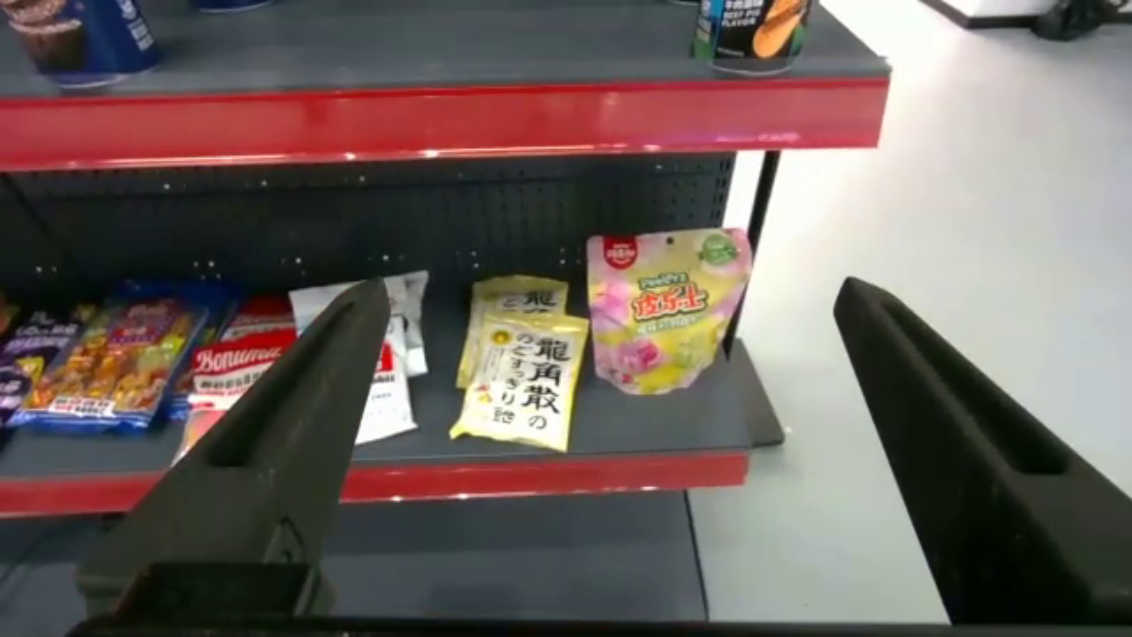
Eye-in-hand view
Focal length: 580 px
Input: For my lab report, what is the width of the pink-green pouch?
Output: Around 163 millimeters.
Input: Tell me the distance from the viewpoint to the pink-green pouch.
Output: Around 616 millimeters.
Input: How far away does the yellow packet sit from the point where this was shot?
Output: Around 670 millimeters.
